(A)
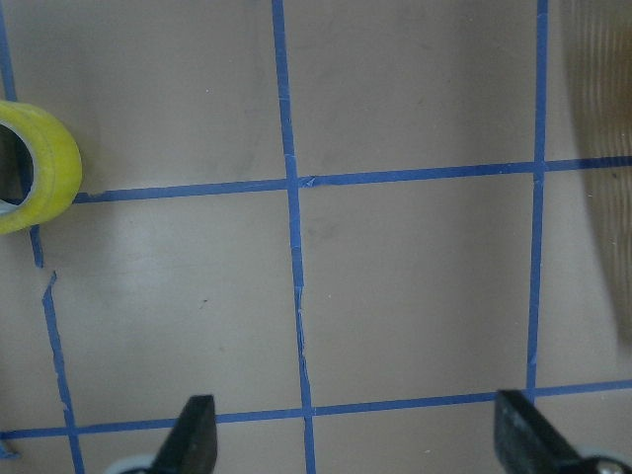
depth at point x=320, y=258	447 mm.
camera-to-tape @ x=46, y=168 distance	371 mm.
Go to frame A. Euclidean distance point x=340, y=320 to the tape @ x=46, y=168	295 mm.
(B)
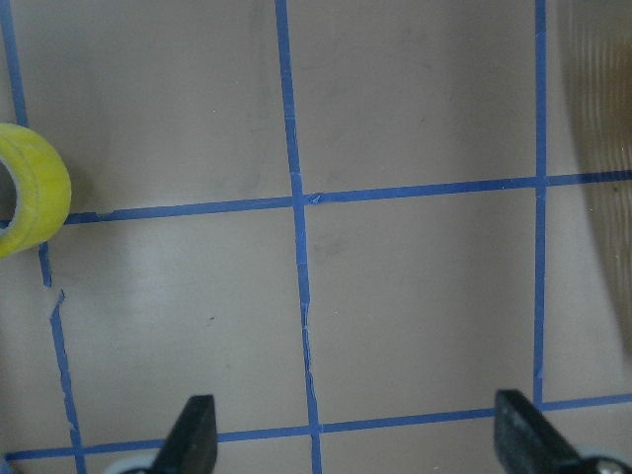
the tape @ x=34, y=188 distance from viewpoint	369 mm.
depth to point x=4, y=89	406 mm.
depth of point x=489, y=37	424 mm.
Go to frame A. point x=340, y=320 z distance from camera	460 mm.
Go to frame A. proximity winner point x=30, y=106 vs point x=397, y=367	Point x=30, y=106.
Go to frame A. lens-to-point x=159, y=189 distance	426 mm.
